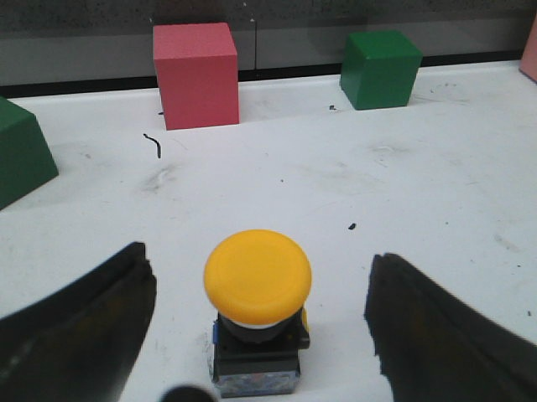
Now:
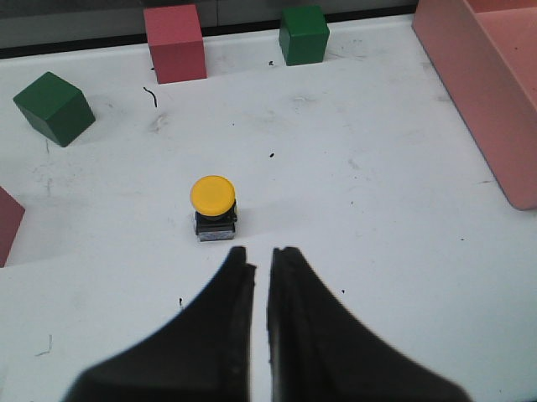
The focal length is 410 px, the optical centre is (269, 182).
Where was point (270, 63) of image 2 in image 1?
[331, 107]
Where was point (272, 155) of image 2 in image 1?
[353, 226]
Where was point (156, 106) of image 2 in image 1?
[159, 157]
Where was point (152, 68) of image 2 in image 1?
[160, 112]
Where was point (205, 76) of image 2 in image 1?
[236, 121]
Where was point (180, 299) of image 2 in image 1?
out of view
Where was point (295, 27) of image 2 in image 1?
[372, 48]
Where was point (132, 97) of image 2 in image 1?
[125, 146]
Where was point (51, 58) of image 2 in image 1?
[19, 102]
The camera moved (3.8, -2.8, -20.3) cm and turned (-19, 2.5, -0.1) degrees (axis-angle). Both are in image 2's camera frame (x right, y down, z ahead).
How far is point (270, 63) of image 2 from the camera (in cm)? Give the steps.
In image 1: (331, 107)
Lens distortion: small
Corrected for the turn = (331, 107) rotated by (19, -2.5, 0.1) degrees = (320, -48)
Disparity in y = -48 - 63 = -111 px
Pixels from centre = -48 - 182 = -230 px
Depth = (focal length * move down - pixels from centre * move ahead) / disparity = (410 * (-2.8) - (-230) * (-20.3)) / (-111) = (-1148 - 4669) / (-111) = -5817 / (-111) = 52.4 cm
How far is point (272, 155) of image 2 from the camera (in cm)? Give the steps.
In image 1: (353, 226)
Lens distortion: small
Corrected for the turn = (353, 226) rotated by (19, -2.5, 0.1) degrees = (336, 89)
Disparity in y = 89 - 155 = -66 px
Pixels from centre = 89 - 182 = -93 px
Depth = (focal length * move down - pixels from centre * move ahead) / disparity = (410 * (-2.8) - (-93) * (-20.3)) / (-66) = (-1148 - 1887.9) / (-66) = -3035.9 / (-66) = 46.0 cm
